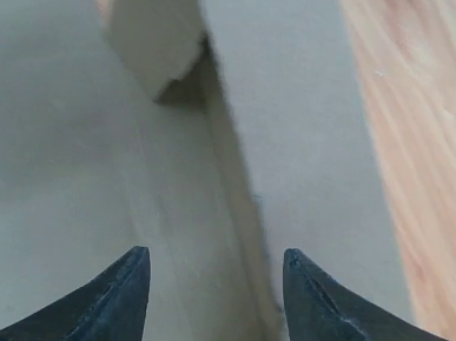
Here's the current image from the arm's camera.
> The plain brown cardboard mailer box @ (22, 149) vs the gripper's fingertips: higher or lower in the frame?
Higher.
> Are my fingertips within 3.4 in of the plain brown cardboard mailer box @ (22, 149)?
No.
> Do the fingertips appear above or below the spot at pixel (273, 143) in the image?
Below.
